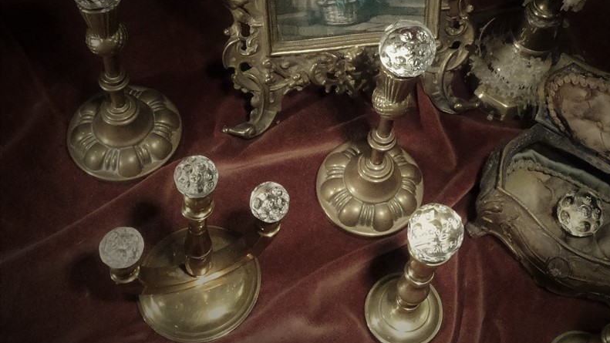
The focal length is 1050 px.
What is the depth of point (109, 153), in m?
0.95
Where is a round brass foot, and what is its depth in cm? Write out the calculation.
Location: (202, 299)
Opposite edges: (142, 314), (259, 274)
Apparent span = √((259 - 142)² + (314 - 274)²) = 124 px
Physical span ≈ 10.7 cm
Depth = focal length × physical span / apparent span = 1050 × 10.7 / 124 = 90.6 cm
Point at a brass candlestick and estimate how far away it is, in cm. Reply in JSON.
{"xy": [122, 107], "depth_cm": 93.8}
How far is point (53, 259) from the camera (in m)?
0.91
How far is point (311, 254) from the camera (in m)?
0.95
